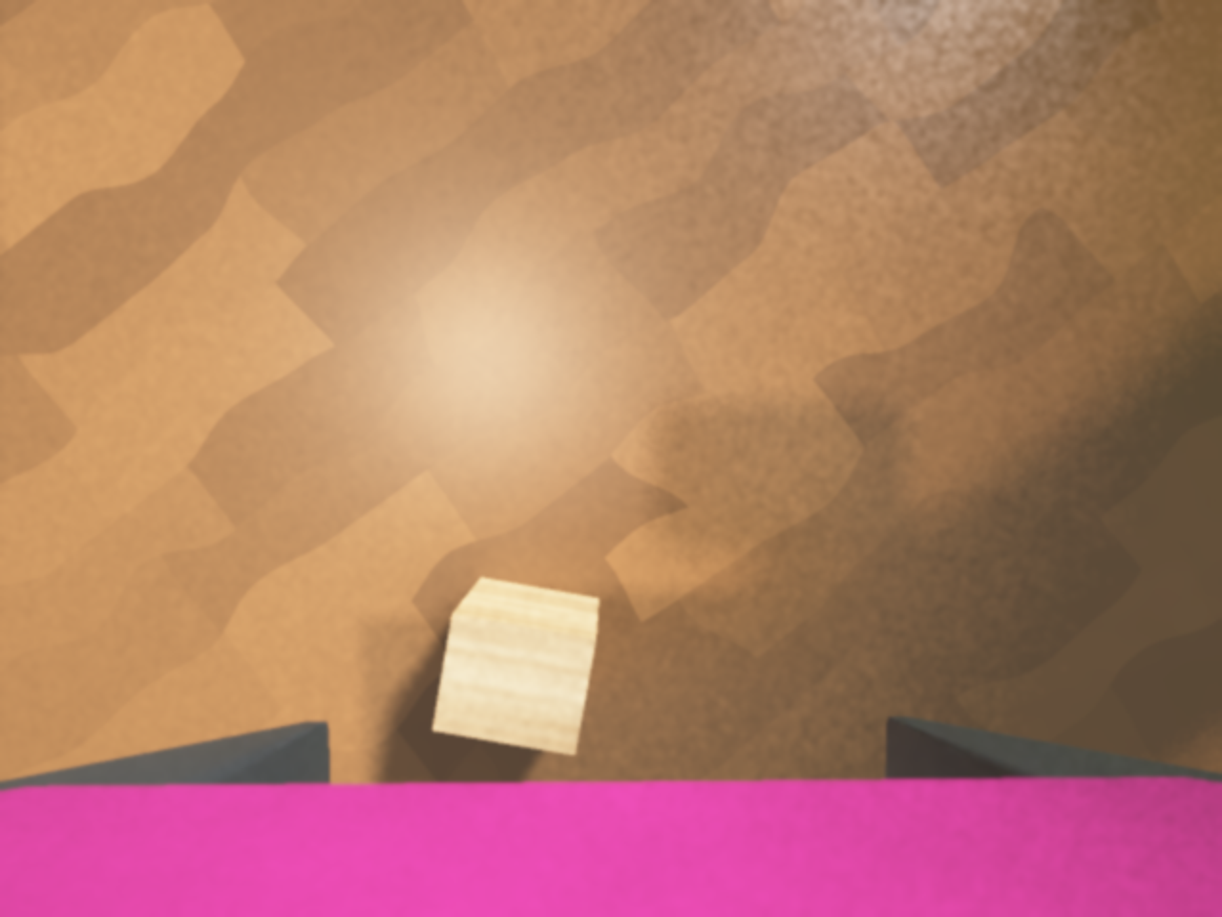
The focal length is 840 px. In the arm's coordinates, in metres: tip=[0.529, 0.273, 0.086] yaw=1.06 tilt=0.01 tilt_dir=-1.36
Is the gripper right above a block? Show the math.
Block: at (518, 665)
Going straight down, the gripper lands at: (609, 650)
Offset right in the image ≈ -0.018 m
Offset up in the image ≈ 0.007 m
Image right, in the arm's axes = (cos(yaw), sin(yaw)) = (cos(1.06), sin(1.06)) = (0.489, 0.872)
Image up, in the arm's axes = (-sin(yaw), cos(yaw)) = (-0.872, 0.489)
Move = offset right * image right + offset up * image up = -0.018 * (0.489, 0.872) + 0.007 * (-0.872, 0.489) = (-0.015, -0.012) m
New position = tip + move = (0.529, 0.273) + (-0.015, -0.012) = (0.514, 0.261) m
Distance to move = sqrt((-0.015)^2 + (-0.012)^2) = 0.019 m
Lined up (within 0.02 m)? 0.019 < 0.02, so yes
